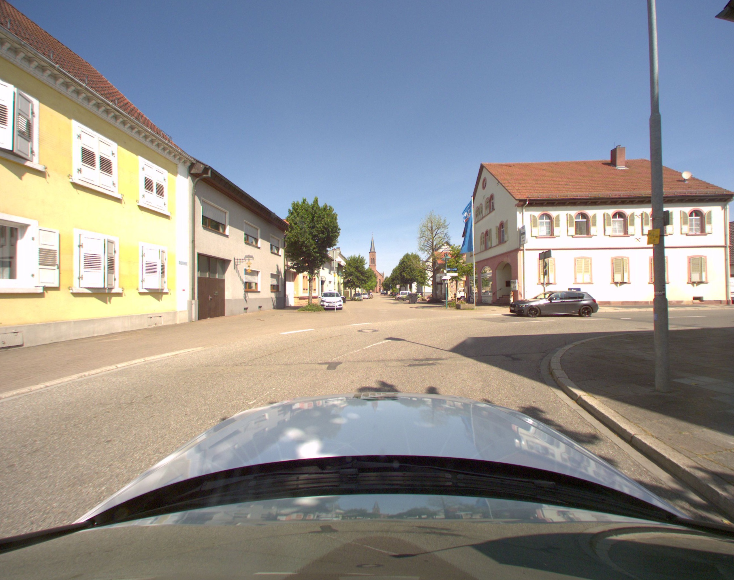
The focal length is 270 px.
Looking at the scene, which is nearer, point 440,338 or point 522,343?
point 522,343

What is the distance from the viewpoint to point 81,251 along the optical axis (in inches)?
314

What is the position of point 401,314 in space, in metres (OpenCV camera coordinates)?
(1.77, 1.56, 16.64)

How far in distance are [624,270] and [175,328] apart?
1153 inches

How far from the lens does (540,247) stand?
21.7 m

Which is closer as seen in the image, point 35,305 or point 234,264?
point 35,305

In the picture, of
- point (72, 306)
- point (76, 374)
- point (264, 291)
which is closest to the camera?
point (76, 374)

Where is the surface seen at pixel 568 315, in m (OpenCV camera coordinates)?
(10.72, 1.47, 14.98)

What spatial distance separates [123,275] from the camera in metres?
9.28

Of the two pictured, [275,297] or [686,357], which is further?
[275,297]

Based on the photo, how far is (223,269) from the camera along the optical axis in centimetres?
1554

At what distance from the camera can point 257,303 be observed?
18.9 m

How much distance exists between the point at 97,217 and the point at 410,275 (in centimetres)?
5067

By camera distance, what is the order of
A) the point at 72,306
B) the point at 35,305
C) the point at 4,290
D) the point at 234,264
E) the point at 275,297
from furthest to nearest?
the point at 275,297, the point at 234,264, the point at 72,306, the point at 35,305, the point at 4,290

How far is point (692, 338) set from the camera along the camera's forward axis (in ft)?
23.8

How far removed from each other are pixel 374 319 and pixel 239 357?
27.4 ft

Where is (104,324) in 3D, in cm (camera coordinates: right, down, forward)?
(-838, 111, 859)

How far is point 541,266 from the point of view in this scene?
21.7 m

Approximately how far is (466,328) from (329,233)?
39.5 feet

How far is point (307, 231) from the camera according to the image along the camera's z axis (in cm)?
1835

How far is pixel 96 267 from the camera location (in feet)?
27.1

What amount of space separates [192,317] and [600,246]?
27894 millimetres

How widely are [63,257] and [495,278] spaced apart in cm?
2761
